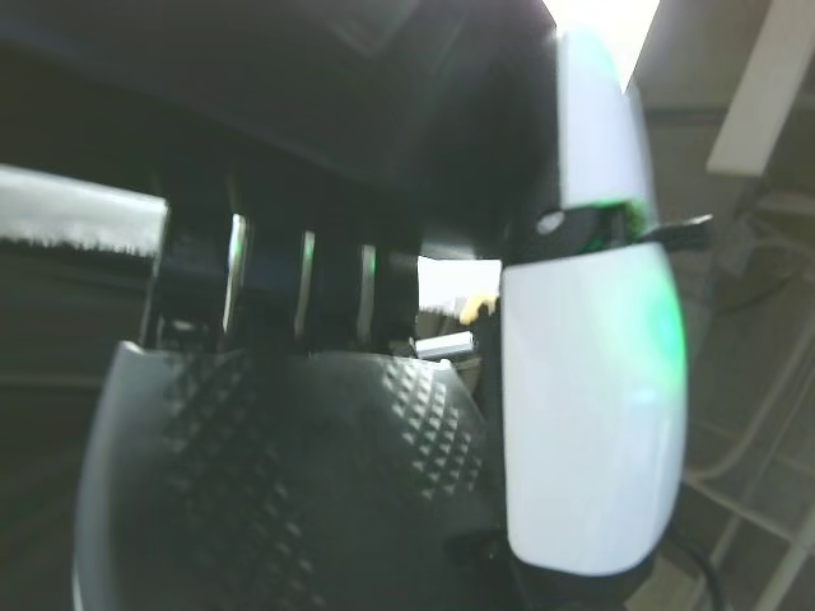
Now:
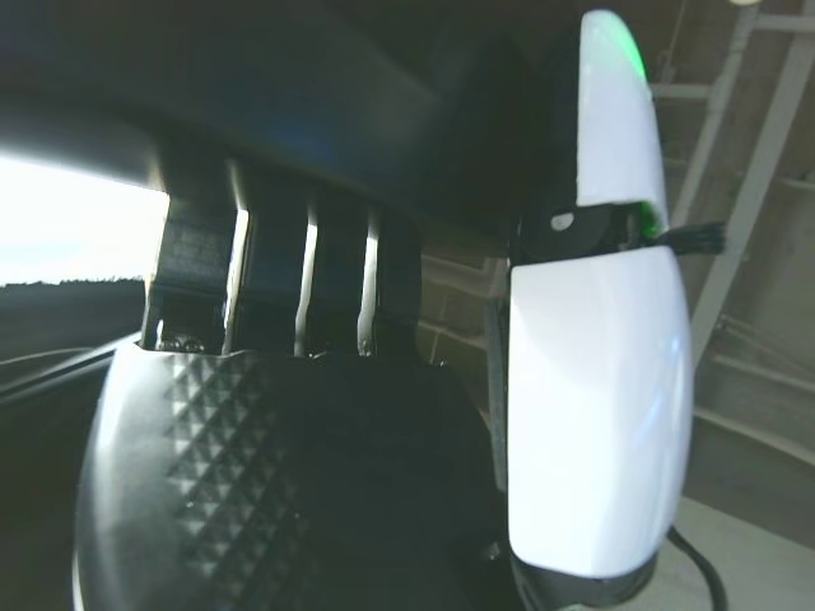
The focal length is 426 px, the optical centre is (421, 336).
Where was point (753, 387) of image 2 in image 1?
out of view
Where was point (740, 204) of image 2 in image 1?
out of view
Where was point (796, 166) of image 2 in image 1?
out of view
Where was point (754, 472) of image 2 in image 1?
out of view
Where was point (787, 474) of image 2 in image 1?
out of view
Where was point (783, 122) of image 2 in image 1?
out of view
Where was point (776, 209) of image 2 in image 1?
out of view
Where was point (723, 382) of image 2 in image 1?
out of view
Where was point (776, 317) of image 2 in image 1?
out of view
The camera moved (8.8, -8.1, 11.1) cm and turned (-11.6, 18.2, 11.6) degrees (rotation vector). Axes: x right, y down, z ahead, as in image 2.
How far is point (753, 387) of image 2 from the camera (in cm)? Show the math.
Same point in image 1: out of view, so can't triangulate
Depth ~ 206.7 cm
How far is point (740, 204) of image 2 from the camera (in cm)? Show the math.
Same point in image 1: out of view, so can't triangulate
Depth ~ 179.3 cm
